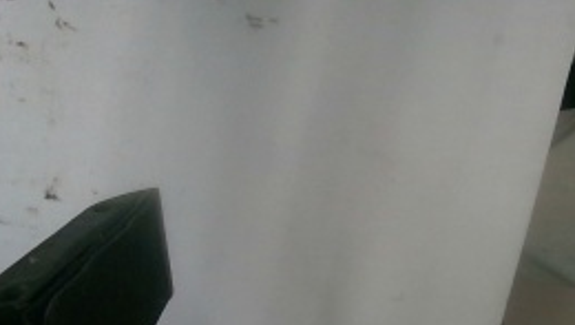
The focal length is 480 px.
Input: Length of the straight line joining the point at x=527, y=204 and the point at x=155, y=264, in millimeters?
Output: About 215 millimeters
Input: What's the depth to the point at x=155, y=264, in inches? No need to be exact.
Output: About 4 inches
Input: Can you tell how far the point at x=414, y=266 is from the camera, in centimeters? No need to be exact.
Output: About 25 centimeters
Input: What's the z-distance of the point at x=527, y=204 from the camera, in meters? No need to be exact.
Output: About 0.24 meters
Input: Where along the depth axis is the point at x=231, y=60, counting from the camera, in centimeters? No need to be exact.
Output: About 25 centimeters
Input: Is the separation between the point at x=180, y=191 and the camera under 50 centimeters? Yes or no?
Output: Yes
